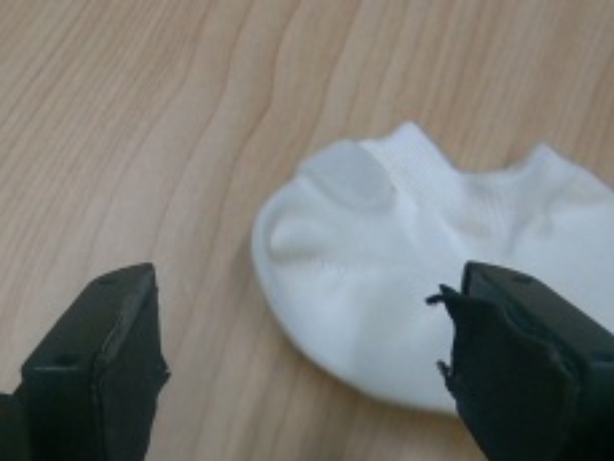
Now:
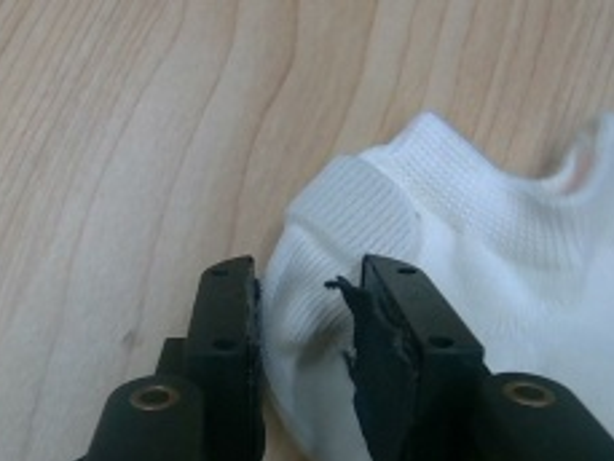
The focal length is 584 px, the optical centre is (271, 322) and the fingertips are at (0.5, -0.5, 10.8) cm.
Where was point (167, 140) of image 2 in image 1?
[172, 156]
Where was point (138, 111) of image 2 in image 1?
[150, 135]
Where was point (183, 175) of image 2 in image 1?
[183, 181]
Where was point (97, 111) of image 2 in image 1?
[119, 135]
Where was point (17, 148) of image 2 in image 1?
[56, 159]
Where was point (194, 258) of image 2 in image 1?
[188, 240]
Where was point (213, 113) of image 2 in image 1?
[207, 139]
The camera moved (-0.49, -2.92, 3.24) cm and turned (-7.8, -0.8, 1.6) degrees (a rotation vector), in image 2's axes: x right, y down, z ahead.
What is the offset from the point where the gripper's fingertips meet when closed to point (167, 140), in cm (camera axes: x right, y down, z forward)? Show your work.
Match in image 1: (172, 156)
Lens distortion: small
Without the rotation = (172, 156) rotated by (7.8, 0.8, -1.6) degrees = (170, 69)
Parallax in y = 69 - 140 = -71 px
Pixels from centre = 69 - 322 = -253 px
Depth = (focal length * move down - pixels from centre * move ahead) / parallax = (584 * (-2.92) - (-253) * 3.24) / (-71) = (-1705.28 - (-819.72)) / (-71) = -885.56 / (-71) = 12.5 cm
Right of the camera = (x - centre x) * depth / focal length = (167 - 271) * 12.5 / 584 = -2.2 cm
Down from the camera = (y - centre y) * depth / focal length = (140 - 322) * 12.5 / 584 = -3.9 cm
From the fingertips = (right, down, depth) - fingertips = (-2.2, -3.9, 12.5) - (0.5, -0.5, 10.8) = (-2.7, -3.4, 1.7) cm
Is that point where the fingertips would close? no
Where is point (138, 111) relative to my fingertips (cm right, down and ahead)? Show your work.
Match in image 1: (150, 135)
Lens distortion: small
Without the rotation = (150, 135) rotated by (7.8, 0.8, -1.6) degrees = (145, 47)
Parallax in y = 47 - 111 = -64 px
Pixels from centre = 47 - 322 = -275 px
Depth = (focal length * move down - pixels from centre * move ahead) / parallax = (584 * (-2.92) - (-275) * 3.24) / (-64) = (-1705.28 - (-891)) / (-64) = -814.28 / (-64) = 12.7 cm
Right of the camera = (x - centre x) * depth / focal length = (138 - 271) * 12.7 / 584 = -2.9 cm
Down from the camera = (y - centre y) * depth / focal length = (111 - 322) * 12.7 / 584 = -4.6 cm
From the fingertips = (right, down, depth) - fingertips = (-2.9, -4.6, 12.7) - (0.5, -0.5, 10.8) = (-3.4, -4.1, 1.9) cm
Is that point where the fingertips would close? no
